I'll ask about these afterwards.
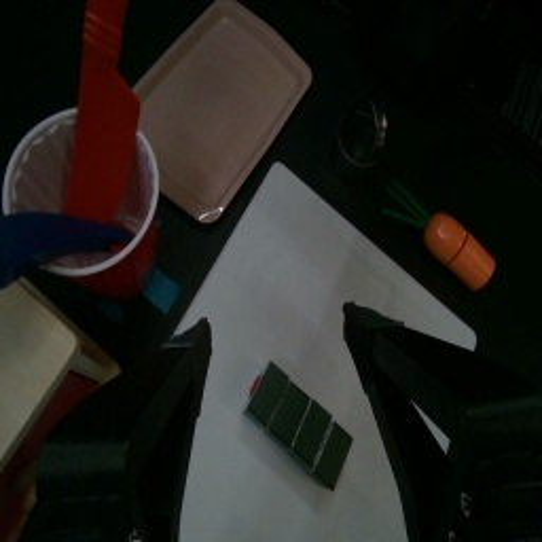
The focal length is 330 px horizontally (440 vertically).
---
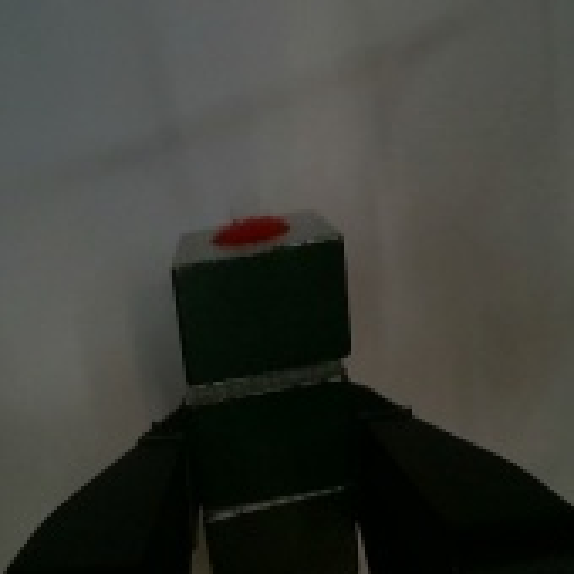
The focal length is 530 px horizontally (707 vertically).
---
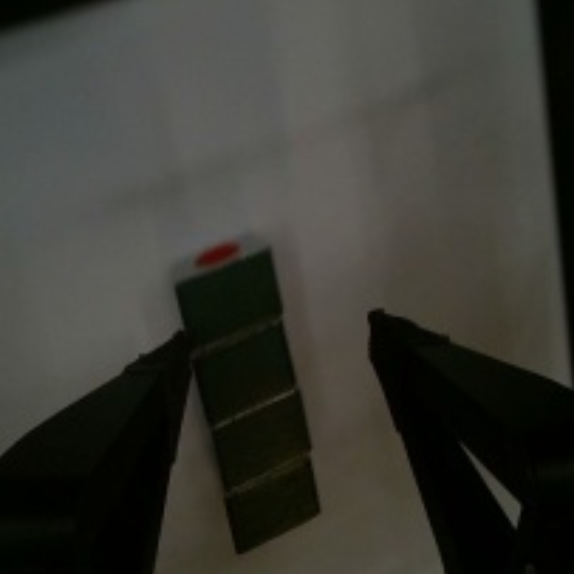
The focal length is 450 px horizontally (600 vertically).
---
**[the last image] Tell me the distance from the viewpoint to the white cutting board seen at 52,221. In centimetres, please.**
Roughly 16.4 cm

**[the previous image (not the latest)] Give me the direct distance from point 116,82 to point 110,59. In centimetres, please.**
Roughly 0.6 cm

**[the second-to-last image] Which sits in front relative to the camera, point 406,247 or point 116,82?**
Point 116,82

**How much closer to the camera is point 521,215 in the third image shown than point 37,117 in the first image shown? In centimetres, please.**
15.1 cm

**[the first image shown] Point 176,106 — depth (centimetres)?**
Roughly 39.0 cm

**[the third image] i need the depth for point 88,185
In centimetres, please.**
Roughly 16.4 cm

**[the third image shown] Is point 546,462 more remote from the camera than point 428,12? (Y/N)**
N

